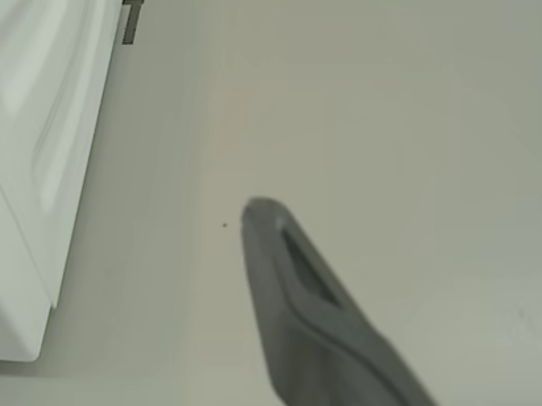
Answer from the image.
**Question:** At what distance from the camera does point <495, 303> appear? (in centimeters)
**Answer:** 49.4 cm

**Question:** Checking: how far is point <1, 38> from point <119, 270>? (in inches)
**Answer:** 8.7 in

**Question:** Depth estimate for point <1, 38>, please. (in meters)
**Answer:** 0.330 m

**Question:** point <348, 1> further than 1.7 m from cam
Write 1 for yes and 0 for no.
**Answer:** 0

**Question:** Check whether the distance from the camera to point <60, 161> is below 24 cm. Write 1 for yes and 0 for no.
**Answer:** 0

